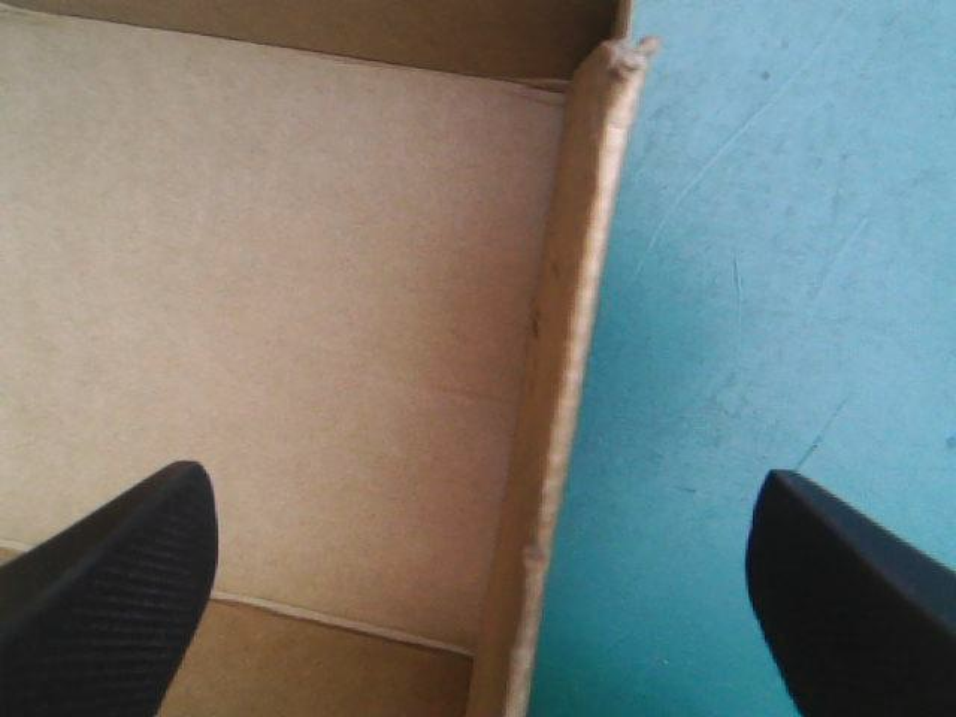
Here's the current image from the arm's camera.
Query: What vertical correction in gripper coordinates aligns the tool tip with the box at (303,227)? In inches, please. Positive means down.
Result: -0.8
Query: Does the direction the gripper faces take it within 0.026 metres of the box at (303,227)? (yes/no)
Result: No.
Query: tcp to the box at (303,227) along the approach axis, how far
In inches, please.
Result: 4.6
